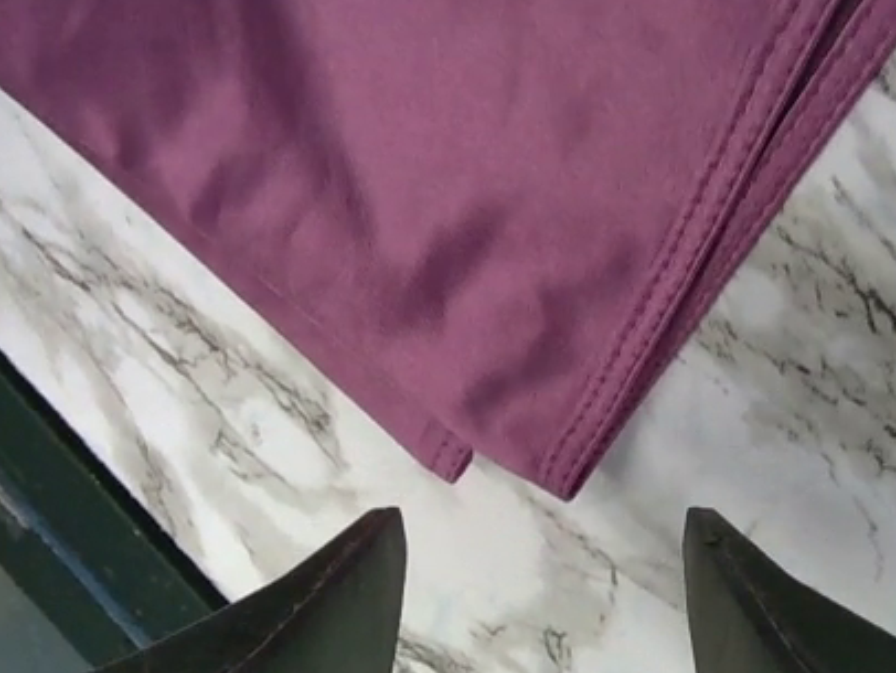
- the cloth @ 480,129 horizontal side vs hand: Left
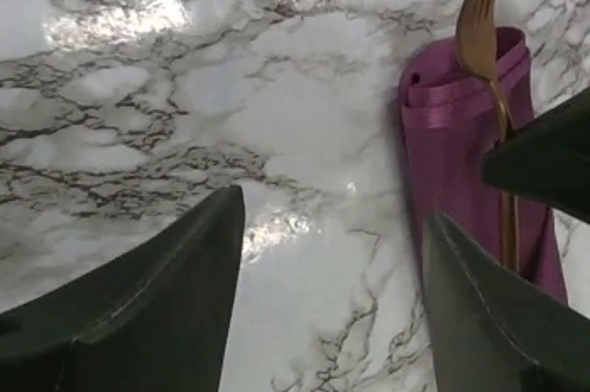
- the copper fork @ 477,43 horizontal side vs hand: Right
